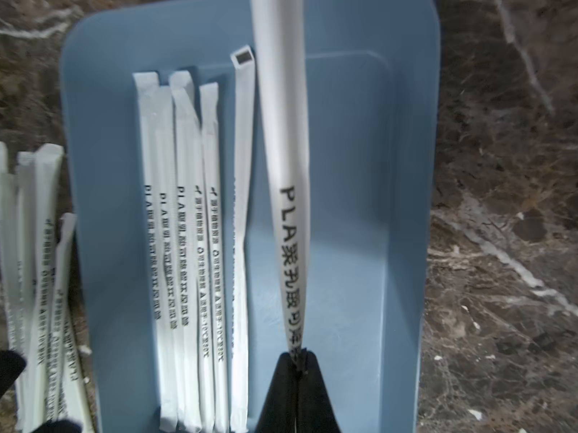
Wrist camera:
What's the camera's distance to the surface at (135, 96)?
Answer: approx. 0.165 meters
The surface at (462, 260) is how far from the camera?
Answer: approx. 0.141 meters
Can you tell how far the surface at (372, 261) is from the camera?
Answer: approx. 0.149 meters
